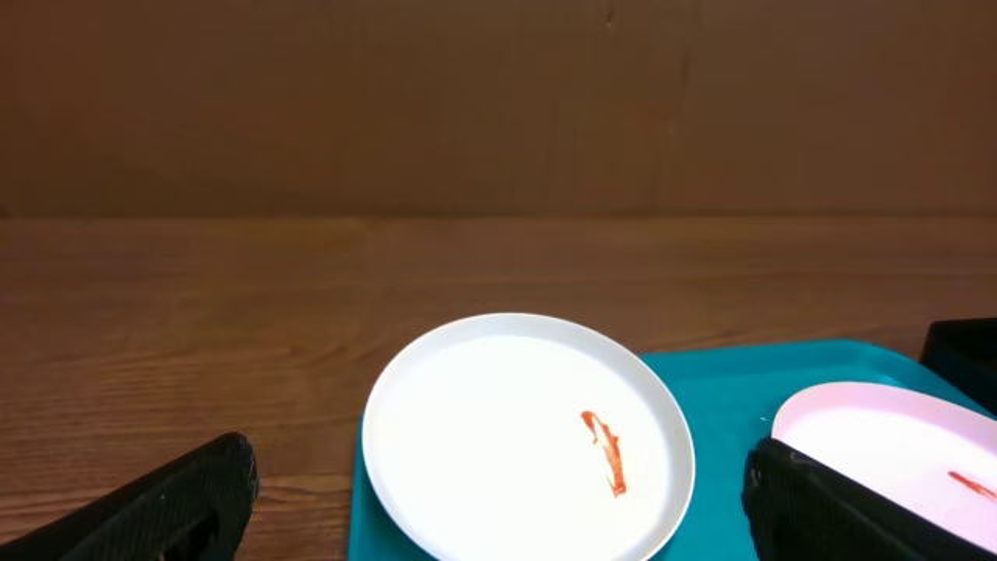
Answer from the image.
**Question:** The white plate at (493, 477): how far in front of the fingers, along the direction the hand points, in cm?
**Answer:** 13.4 cm.

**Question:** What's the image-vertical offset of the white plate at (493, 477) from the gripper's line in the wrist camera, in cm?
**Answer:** Down by 15.0 cm.

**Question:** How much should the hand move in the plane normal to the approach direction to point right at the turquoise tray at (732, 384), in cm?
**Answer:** Right by 17.1 cm and down by 15.9 cm.

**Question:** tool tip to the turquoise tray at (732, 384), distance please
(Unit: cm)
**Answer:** 32.8 cm.

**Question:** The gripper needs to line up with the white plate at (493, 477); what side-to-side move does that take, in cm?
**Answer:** Left by 0.4 cm.

